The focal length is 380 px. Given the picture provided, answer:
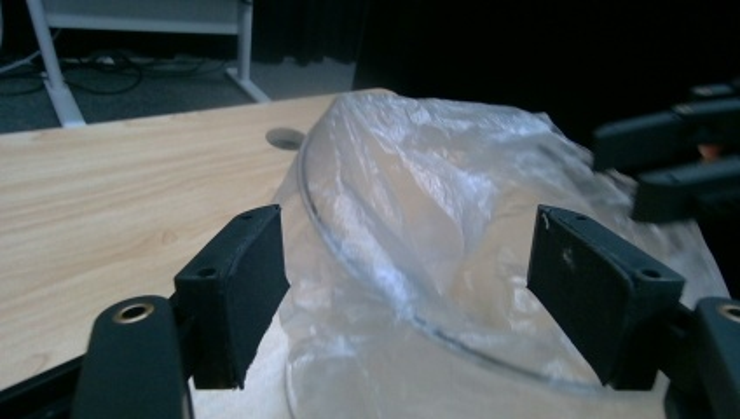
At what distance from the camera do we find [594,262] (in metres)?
0.075

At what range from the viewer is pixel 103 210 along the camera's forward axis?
11.78 inches

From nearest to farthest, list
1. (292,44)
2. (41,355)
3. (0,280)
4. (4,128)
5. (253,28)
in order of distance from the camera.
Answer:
(41,355), (0,280), (4,128), (253,28), (292,44)

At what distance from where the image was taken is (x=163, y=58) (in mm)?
1922

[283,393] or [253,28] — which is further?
[253,28]

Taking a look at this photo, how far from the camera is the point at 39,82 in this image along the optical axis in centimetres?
148.8

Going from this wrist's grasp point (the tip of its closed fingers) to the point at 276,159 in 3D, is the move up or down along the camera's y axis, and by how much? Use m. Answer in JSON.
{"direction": "up", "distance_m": 0.062}

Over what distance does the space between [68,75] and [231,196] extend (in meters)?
1.762

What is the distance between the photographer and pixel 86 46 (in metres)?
1.720

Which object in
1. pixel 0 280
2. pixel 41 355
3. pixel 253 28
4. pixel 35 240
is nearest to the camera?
pixel 41 355

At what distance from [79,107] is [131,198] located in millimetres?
1499

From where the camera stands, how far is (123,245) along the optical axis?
0.919 feet

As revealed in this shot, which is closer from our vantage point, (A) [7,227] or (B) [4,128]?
(A) [7,227]

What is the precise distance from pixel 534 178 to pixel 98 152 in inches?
14.61

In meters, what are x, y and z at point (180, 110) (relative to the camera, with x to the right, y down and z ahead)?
(-0.808, -0.422, 1.605)

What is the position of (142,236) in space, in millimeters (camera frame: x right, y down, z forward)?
(-176, 20, 290)

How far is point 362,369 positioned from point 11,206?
0.934 ft

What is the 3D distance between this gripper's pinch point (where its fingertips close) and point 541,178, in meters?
0.133

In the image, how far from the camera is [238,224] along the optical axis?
0.087 m

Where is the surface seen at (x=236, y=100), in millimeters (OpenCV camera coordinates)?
(-633, -518, 1784)

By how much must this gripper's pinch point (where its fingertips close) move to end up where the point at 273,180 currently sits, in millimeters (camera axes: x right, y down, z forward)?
(-108, -37, 269)

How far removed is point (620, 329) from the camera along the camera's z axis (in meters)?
0.068

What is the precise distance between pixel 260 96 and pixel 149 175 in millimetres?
1610

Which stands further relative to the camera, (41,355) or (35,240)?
(35,240)

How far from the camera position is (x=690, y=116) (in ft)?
0.605

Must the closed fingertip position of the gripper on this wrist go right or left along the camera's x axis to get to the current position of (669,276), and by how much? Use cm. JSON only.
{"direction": "right", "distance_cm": 4.2}

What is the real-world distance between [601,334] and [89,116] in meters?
1.778
